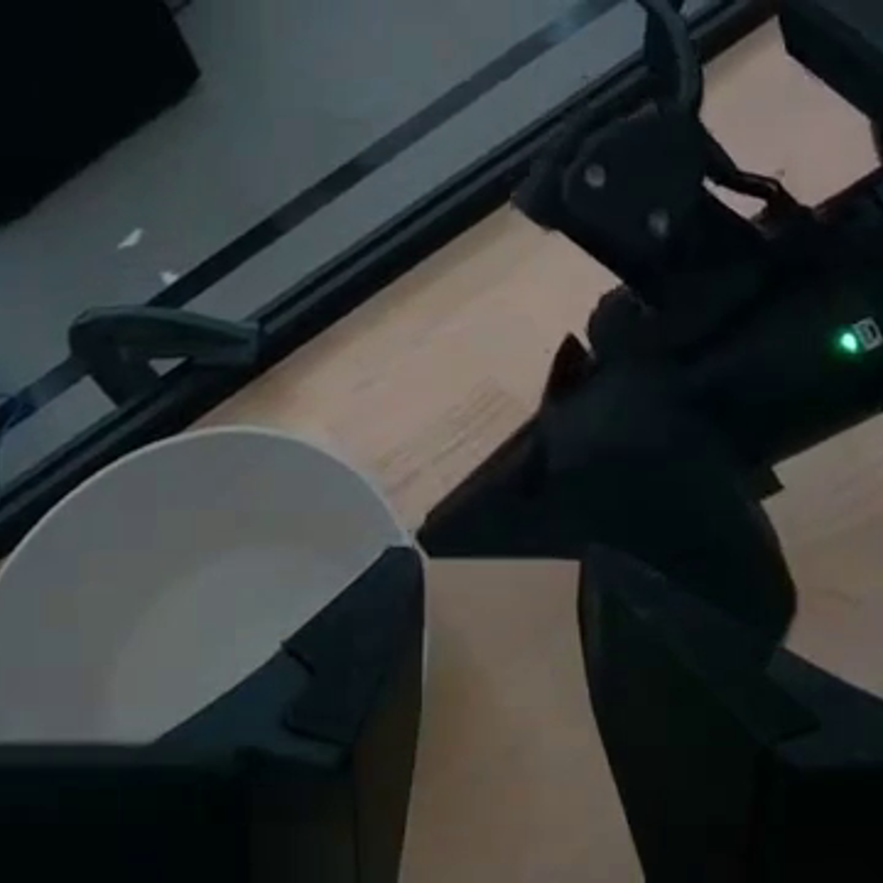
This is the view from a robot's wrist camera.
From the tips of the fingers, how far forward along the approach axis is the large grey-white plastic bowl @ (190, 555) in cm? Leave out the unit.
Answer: 20.3
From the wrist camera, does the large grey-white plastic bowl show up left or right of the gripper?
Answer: left
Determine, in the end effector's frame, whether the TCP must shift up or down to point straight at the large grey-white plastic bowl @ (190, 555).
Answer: down
